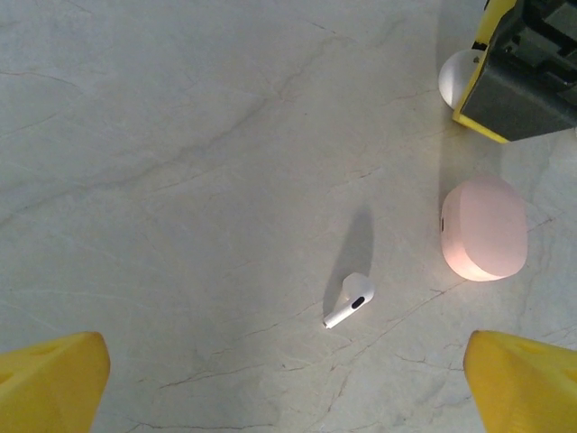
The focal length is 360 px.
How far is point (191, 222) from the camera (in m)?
0.188
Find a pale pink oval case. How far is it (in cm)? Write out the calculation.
Pixel: (483, 220)
Endpoints: (484, 176), (484, 280)
Size in pixels = 280 − 176 = 104 px
Actual size ≈ 5.8 cm
Depth = focal length × actual size / size in pixels = 360 × 5.8 / 104 = 20.1 cm
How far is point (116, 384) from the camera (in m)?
0.159
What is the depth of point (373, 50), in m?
0.248
